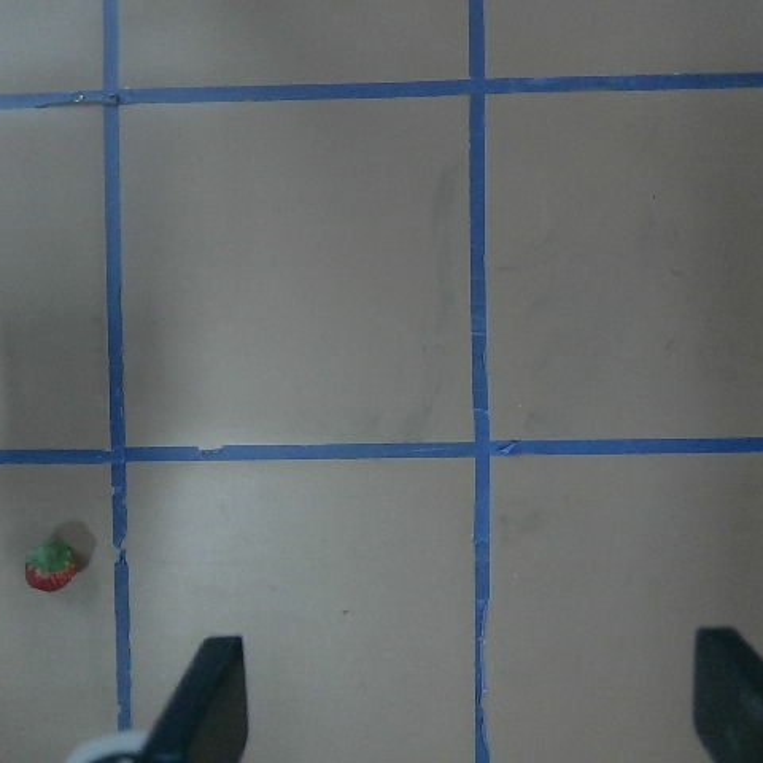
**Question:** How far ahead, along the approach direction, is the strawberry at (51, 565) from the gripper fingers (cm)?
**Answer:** 29.9

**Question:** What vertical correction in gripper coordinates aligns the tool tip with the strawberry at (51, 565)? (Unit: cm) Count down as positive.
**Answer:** 9.0

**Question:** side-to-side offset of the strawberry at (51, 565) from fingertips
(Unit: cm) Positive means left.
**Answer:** 24.3

